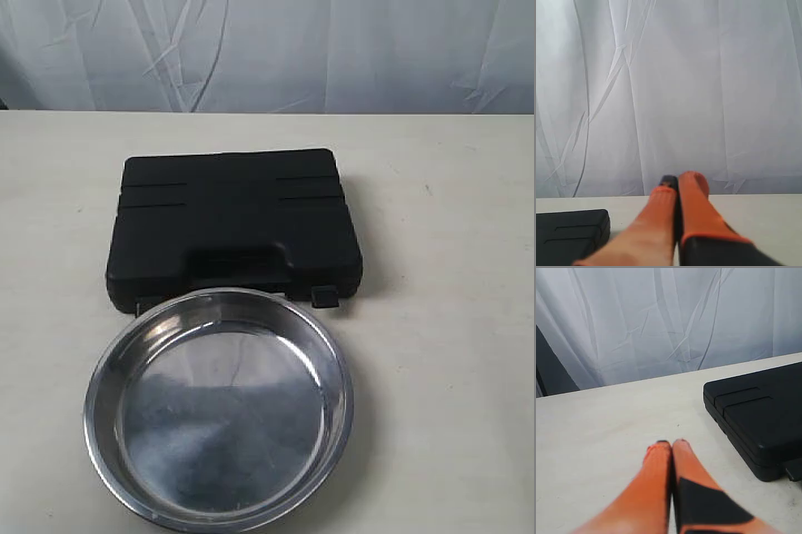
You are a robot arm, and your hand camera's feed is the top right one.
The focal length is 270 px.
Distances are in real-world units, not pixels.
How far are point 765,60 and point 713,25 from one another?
0.530 ft

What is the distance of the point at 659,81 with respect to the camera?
2.428 ft

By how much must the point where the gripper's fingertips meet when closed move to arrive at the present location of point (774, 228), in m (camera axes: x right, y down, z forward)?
(0.207, 0.161, 0.426)

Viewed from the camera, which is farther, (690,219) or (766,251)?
(766,251)

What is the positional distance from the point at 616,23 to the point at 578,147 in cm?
36.9

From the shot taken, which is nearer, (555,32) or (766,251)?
(766,251)

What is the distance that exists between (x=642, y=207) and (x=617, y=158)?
0.645 ft

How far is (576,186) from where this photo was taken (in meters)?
0.850

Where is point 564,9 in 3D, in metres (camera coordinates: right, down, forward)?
(-0.280, -0.331, 0.738)

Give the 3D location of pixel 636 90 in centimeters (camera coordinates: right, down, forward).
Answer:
(-9.0, -11.8, 75.5)

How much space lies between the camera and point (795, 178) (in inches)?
29.10

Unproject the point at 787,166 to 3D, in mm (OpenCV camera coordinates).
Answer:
(322, 92, 737)

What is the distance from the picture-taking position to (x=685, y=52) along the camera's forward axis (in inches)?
28.14

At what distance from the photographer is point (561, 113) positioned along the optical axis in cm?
80.6

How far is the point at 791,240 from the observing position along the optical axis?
507 millimetres

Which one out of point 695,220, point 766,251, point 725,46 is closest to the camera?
point 695,220

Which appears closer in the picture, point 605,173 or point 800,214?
point 800,214

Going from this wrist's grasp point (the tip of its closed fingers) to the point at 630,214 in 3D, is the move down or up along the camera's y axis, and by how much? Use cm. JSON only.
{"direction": "down", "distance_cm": 15.9}

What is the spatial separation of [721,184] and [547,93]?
0.562 meters

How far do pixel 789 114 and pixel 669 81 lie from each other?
12.90 inches

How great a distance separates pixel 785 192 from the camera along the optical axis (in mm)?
751

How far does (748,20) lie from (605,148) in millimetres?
523

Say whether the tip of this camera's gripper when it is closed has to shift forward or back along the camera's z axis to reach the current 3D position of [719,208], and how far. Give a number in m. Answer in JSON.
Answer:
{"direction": "forward", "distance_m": 0.516}

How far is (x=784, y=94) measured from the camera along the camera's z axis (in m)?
0.701

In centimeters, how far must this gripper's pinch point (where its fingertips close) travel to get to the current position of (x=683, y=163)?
66.3

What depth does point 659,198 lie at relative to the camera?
0.305ft

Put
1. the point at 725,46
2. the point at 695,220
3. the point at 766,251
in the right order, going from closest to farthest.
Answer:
the point at 695,220
the point at 766,251
the point at 725,46
